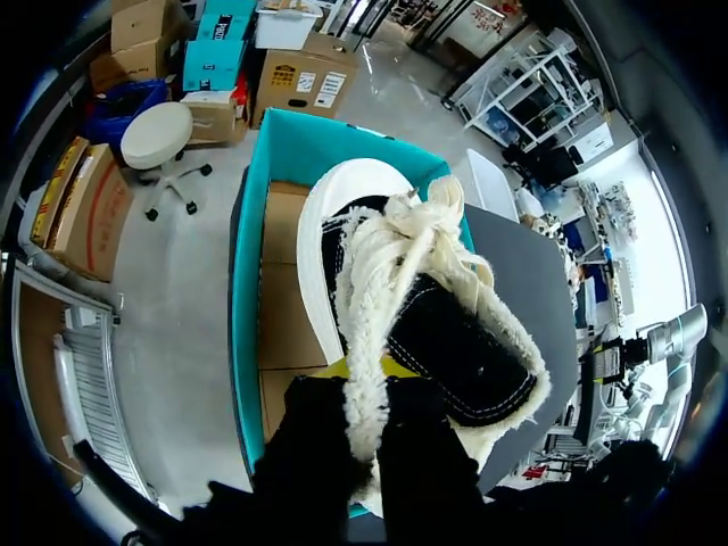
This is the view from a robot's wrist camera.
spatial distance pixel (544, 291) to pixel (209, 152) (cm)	163
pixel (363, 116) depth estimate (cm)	168
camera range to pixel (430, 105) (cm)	235
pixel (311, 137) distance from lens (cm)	22
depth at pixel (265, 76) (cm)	85
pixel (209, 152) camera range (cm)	99
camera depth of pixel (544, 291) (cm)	61
